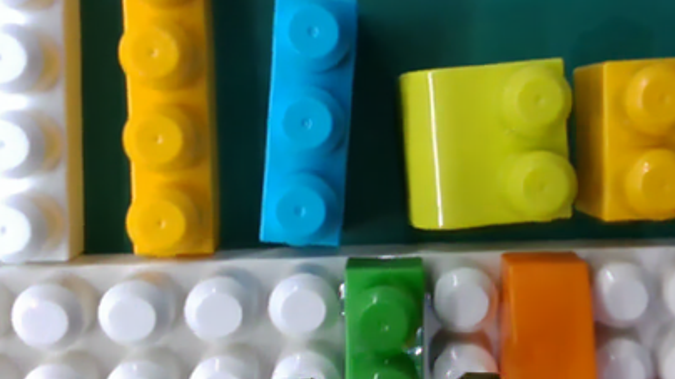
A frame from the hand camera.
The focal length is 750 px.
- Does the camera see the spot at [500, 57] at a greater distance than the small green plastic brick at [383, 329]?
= yes
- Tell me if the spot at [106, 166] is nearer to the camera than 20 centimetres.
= no
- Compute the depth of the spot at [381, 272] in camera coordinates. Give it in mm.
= 296
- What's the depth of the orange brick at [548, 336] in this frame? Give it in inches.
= 11.3
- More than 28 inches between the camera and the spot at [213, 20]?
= no
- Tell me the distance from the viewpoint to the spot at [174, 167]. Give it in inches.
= 11.9
